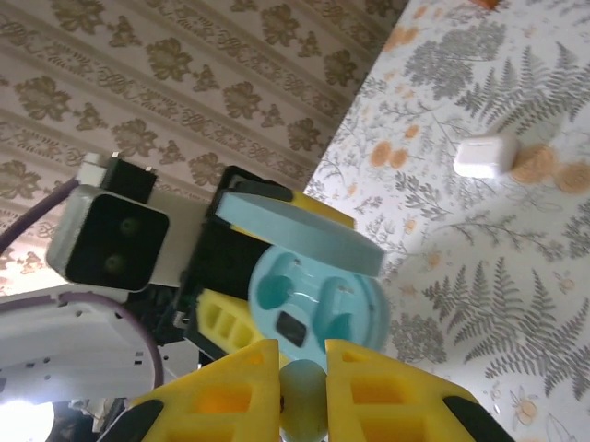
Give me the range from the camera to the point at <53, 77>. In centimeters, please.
53 cm

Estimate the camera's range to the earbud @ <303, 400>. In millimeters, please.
86 mm

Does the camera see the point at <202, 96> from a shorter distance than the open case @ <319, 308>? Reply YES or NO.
NO

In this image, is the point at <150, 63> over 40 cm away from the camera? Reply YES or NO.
YES

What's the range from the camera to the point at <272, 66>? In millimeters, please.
638 mm

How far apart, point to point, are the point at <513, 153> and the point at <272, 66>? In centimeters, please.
44 cm

